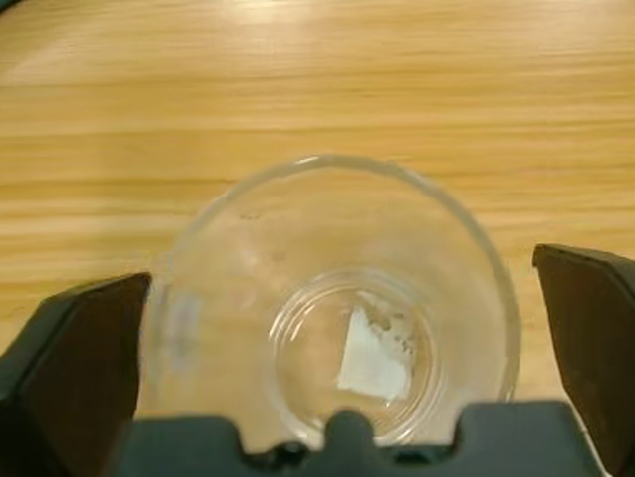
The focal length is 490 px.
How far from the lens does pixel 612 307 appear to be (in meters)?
0.088

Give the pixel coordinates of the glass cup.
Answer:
(334, 329)

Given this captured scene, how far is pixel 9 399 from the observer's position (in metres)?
0.073

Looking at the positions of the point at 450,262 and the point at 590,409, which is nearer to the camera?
the point at 590,409

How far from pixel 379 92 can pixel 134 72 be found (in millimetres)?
100

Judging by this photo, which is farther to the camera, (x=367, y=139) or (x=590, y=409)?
(x=367, y=139)

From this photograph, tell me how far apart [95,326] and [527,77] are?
0.172 metres

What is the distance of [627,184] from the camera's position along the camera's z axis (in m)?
0.173

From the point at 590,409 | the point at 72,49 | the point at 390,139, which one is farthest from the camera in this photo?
the point at 72,49

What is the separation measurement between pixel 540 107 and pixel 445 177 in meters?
0.044

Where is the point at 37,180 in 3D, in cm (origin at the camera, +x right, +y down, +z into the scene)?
(-11.1, -2.2, 20.8)

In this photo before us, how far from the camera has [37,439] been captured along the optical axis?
0.251 ft

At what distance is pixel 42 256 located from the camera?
198mm

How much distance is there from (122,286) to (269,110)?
0.365ft

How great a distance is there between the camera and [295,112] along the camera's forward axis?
0.659 ft

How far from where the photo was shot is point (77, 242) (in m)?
0.197

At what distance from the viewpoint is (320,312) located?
174 millimetres

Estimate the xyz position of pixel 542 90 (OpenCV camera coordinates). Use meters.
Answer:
(0.084, -0.054, 0.189)
